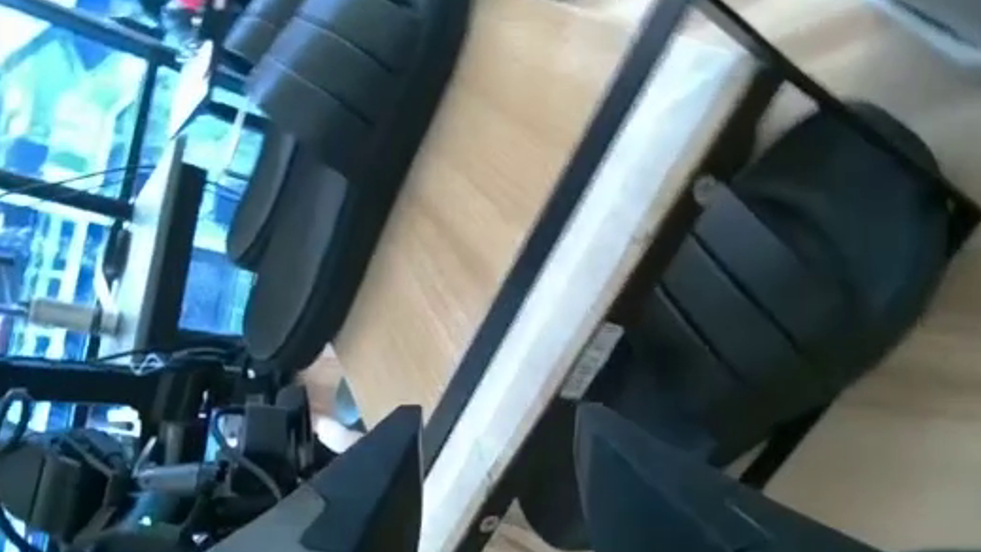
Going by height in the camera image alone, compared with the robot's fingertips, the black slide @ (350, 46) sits higher.
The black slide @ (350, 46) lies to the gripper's left.
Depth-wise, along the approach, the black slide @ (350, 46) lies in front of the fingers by 0.213 m.
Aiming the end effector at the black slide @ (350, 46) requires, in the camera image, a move up.
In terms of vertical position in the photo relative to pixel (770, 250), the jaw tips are further down.
